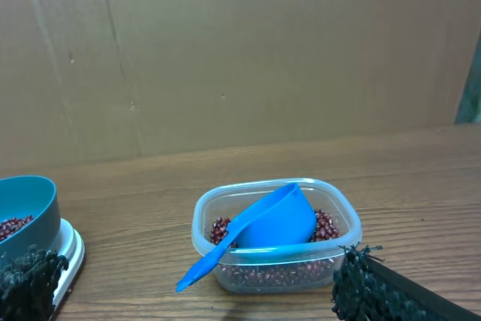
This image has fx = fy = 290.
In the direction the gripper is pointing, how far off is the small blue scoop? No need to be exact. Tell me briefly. 14 centimetres or so.
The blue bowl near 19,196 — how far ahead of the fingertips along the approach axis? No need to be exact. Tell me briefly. Something like 25 centimetres.
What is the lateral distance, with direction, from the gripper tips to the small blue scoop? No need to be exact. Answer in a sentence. It comes to 7 centimetres right.
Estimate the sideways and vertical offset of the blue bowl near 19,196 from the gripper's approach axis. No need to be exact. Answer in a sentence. It's 25 centimetres left and 13 centimetres down.
